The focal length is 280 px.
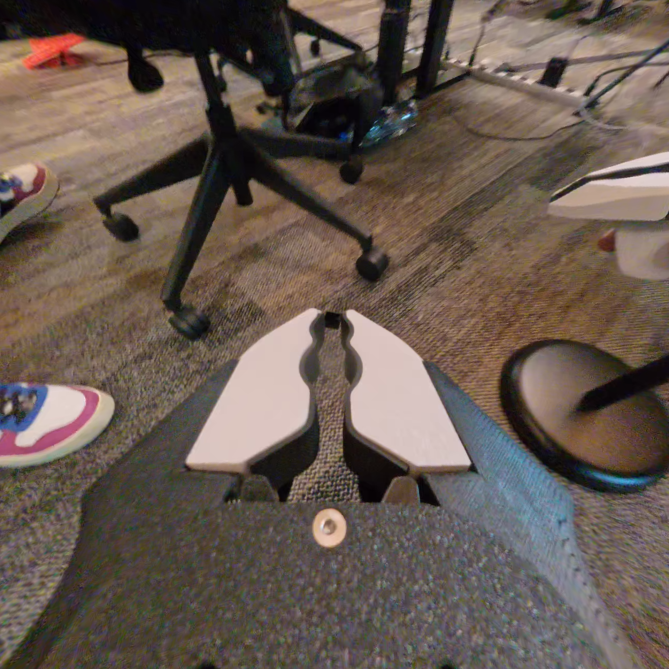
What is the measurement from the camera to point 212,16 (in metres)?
0.339

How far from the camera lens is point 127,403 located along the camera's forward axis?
480 millimetres

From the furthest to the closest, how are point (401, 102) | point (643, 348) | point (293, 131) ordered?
point (401, 102) → point (293, 131) → point (643, 348)

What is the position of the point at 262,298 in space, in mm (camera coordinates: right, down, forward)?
(-153, -76, 599)

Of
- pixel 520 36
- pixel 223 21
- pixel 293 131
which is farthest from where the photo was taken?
pixel 520 36

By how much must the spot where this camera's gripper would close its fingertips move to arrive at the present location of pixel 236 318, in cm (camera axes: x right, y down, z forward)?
(-20.0, -2.3, 43.0)

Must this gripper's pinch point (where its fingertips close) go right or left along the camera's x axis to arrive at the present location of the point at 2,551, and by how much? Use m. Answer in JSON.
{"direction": "left", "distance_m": 0.439}

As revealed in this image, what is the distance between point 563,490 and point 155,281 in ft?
2.745

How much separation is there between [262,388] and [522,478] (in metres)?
0.067

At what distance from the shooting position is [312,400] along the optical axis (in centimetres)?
7.9

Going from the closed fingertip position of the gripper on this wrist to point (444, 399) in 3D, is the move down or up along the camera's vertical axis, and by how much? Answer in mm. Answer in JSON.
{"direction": "down", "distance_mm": 28}

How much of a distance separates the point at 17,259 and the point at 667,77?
2342mm

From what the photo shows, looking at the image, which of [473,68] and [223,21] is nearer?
[223,21]

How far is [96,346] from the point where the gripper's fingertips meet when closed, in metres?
0.610

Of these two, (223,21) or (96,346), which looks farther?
(96,346)

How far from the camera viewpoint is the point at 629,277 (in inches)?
24.22

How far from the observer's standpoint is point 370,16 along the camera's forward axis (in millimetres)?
1959

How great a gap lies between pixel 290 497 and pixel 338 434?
0.363ft

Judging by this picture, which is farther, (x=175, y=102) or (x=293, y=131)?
(x=175, y=102)

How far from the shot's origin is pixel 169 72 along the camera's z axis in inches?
55.15

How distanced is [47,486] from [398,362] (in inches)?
23.08

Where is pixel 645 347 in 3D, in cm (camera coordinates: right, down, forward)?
(58.0, 2.4, 52.3)

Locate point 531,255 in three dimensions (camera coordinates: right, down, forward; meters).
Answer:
(0.463, -0.185, 0.659)

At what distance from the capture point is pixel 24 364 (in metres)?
0.523

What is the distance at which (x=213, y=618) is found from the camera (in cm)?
3.9

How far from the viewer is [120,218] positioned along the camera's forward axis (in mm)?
670

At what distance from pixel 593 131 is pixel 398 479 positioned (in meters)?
1.496
